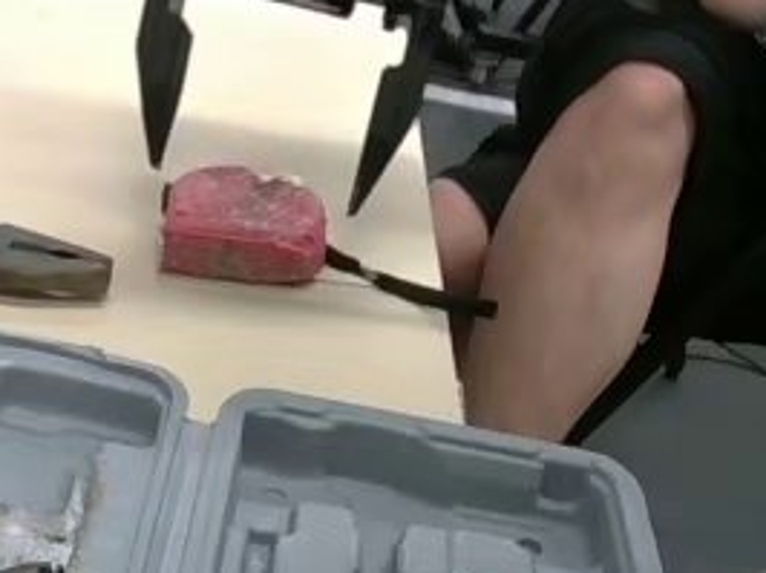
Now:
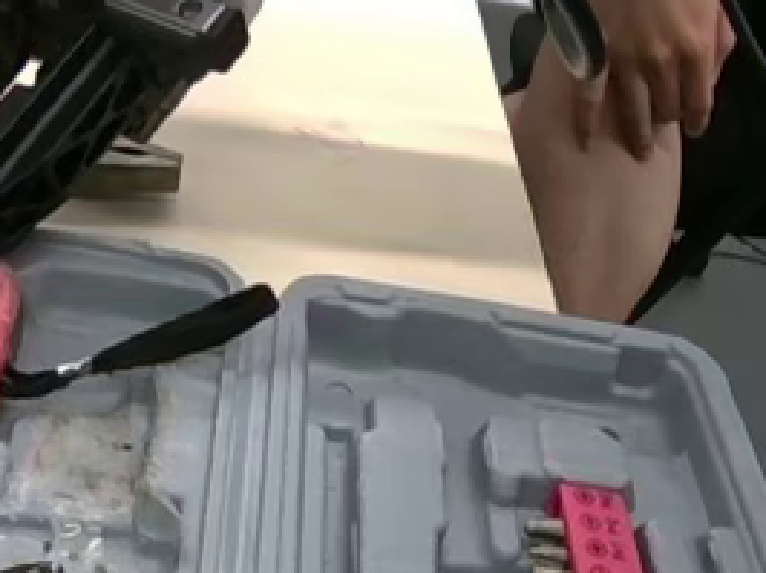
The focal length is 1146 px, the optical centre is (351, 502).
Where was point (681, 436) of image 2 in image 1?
[597, 549]
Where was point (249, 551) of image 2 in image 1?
out of view
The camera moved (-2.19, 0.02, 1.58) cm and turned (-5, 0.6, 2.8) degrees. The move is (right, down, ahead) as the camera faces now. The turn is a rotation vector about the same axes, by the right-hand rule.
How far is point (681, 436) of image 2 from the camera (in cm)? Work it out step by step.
Match in image 1: (597, 549)
Lens distortion: small
Without the rotation = (597, 549) rotated by (5, -0.6, -2.8) degrees = (584, 437)
Parallax in x = 584 - 681 = -97 px
Pixels from centre = 584 - 351 = 233 px
Depth = (focal length × move right - pixels from centre × move ahead) / parallax = (1146 × (-2.19) - 233 × 1.58) / (-97) = (-2509.74 - 368.14) / (-97) = -2877.88 / (-97) = 29.7 cm
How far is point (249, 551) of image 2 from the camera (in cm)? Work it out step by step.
Match in image 1: out of view, so can't triangulate
Estimated depth ≈ 22.9 cm
